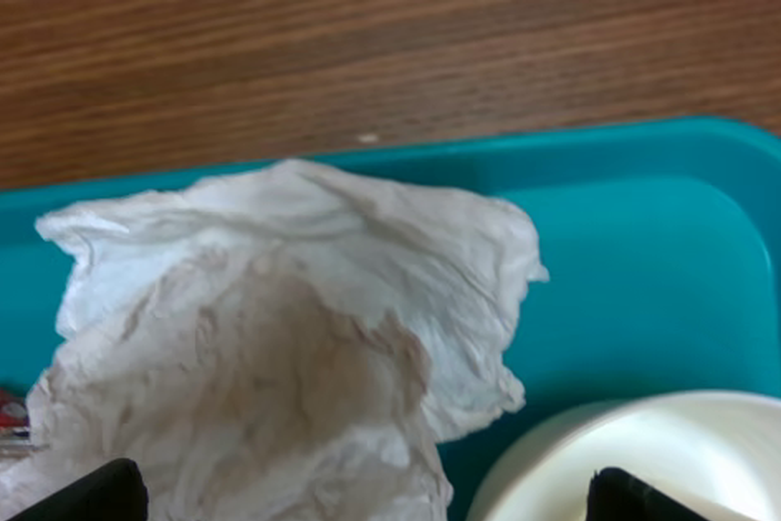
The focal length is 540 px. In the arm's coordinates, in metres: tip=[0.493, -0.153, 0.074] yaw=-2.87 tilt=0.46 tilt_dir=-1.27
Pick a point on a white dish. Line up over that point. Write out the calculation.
White dish: pixel (755, 470)
Going straight down, the gripper lands at: (366, 442)
Gap right in the picture: about 0.107 m
Gap up in the picture: about -0.011 m
Picture right, in the arm's axes = (cos(yaw), sin(yaw)) = (cos(-2.87), sin(-2.87)) = (-0.963, -0.268)
Picture up, in the arm's axes = (-sin(yaw), cos(yaw)) = (0.268, -0.963)
Move = gap right * picture right + gap up * picture up = 0.107 * (-0.963, -0.268) + (-0.011) * (0.268, -0.963) = (-0.106, -0.018) m
Target = tip + move = (0.493, -0.153) + (-0.106, -0.018) = (0.387, -0.171) m
Distance to move = sqrt((-0.106)^2 + (-0.018)^2) = 0.108 m
Lined up already (within 0.02 m)? 0.108 >= 0.02, so no
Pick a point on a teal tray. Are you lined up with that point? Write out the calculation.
Teal tray: pixel (704, 296)
Going straight down, the gripper lands at: (366, 442)
Gap right in the picture: about 0.104 m
Gap up in the picture: about 0.037 m
Picture right, in the arm's axes = (cos(yaw), sin(yaw)) = (cos(-2.87), sin(-2.87)) = (-0.963, -0.268)
Picture up, in the arm's axes = (-sin(yaw), cos(yaw)) = (0.268, -0.963)
Move = gap right * picture right + gap up * picture up = 0.104 * (-0.963, -0.268) + 0.037 * (0.268, -0.963) = (-0.090, -0.064) m
Target = tip + move = (0.493, -0.153) + (-0.090, -0.064) = (0.403, -0.217) m
Distance to move = sqrt((-0.090)^2 + (-0.064)^2) = 0.110 m
Lined up (within 0.02 m)? 0.110 >= 0.02, so no
